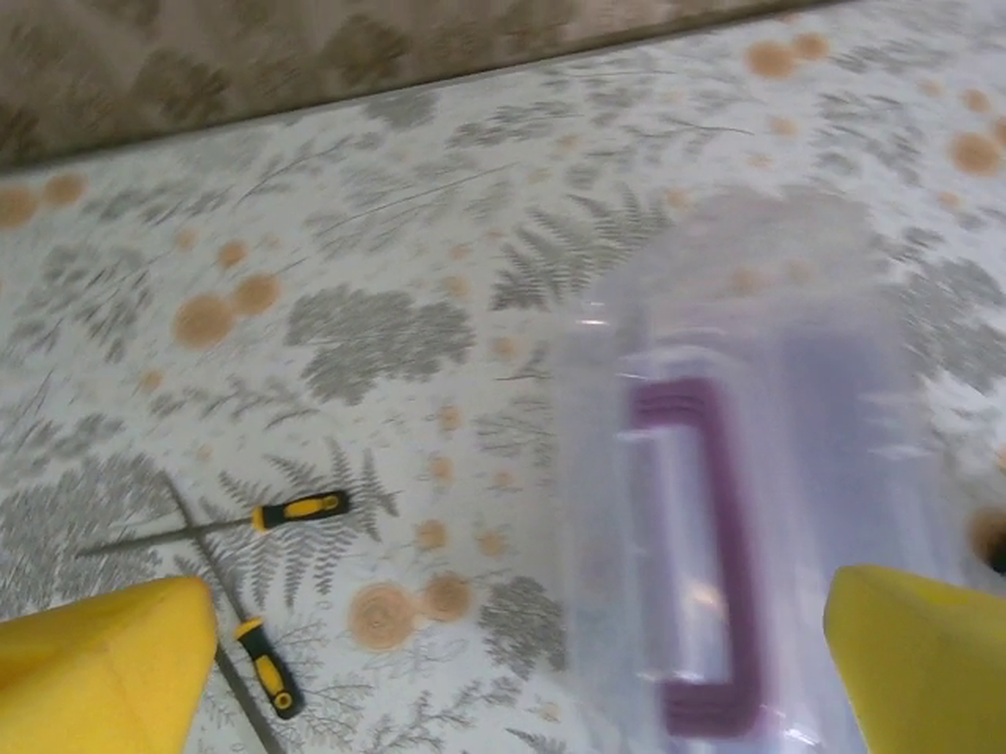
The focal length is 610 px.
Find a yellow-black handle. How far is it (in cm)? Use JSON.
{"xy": [274, 676], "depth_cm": 35.4}
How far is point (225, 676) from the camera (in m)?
0.36
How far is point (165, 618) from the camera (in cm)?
8.3
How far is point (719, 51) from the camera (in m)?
0.52
